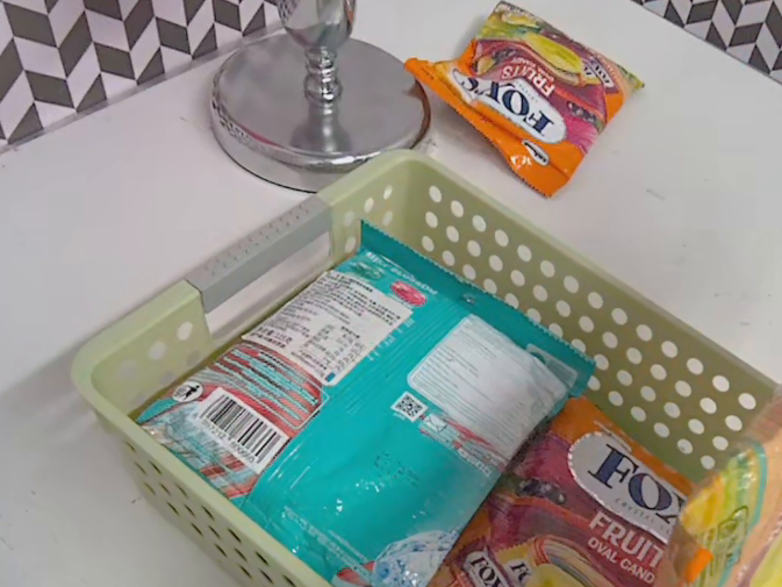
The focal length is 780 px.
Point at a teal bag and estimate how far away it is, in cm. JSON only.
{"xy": [363, 417], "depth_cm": 34.5}
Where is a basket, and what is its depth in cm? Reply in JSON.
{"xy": [680, 393], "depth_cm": 40.6}
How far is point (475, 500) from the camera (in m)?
0.339
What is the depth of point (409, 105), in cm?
56.6
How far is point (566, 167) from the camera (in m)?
0.564
